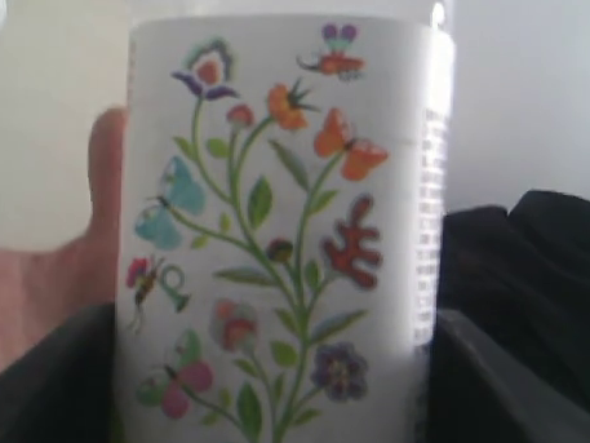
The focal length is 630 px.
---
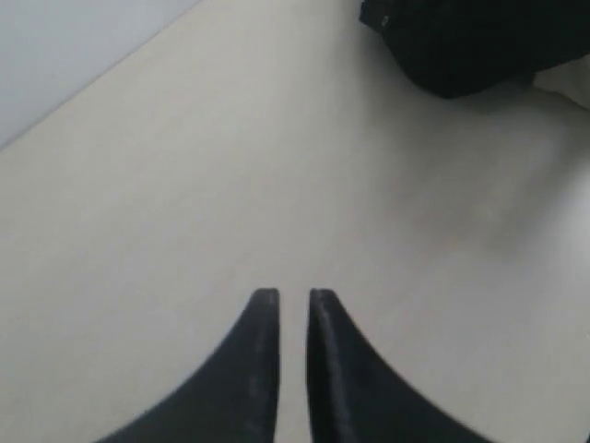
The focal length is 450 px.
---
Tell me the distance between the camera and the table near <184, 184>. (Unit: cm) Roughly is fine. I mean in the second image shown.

56 centimeters.

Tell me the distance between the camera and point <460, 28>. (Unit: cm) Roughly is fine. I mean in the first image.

67 centimeters.

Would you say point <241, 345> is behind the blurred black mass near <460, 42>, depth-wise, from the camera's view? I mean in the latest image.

No.

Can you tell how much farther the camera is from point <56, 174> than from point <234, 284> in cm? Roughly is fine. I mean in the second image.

9 centimeters.

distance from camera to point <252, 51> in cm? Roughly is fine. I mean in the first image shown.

9 centimeters.

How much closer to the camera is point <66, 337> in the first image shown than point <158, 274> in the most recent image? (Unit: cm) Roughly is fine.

41 centimeters.

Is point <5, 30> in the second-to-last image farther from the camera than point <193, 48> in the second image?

No.

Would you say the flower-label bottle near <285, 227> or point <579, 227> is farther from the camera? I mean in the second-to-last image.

Point <579, 227>.

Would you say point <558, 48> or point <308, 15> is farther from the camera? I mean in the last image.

Point <308, 15>.

